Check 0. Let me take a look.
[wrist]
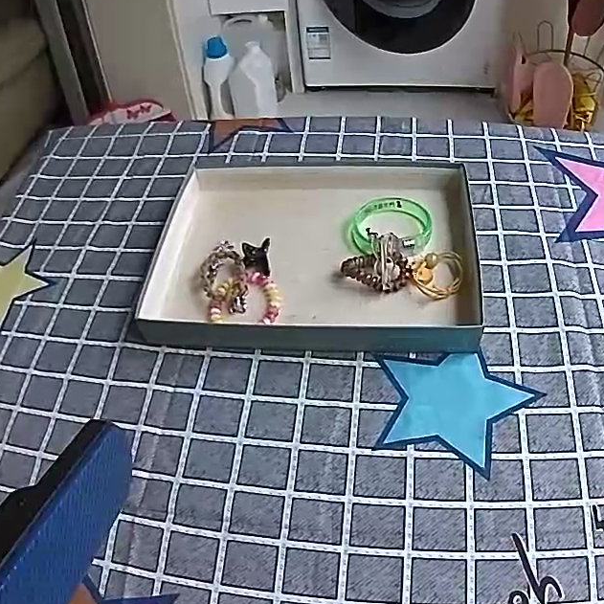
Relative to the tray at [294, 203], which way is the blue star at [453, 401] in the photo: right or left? right
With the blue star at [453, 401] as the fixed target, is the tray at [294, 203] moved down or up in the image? down
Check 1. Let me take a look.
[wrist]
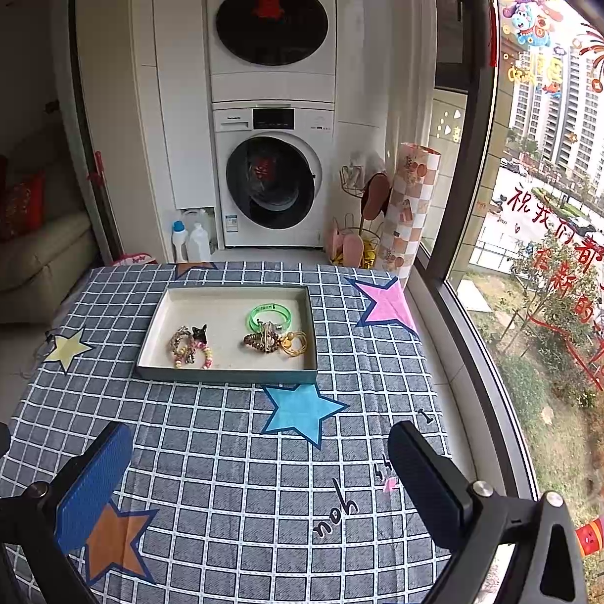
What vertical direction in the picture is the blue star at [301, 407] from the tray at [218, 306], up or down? down
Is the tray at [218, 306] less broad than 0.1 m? no
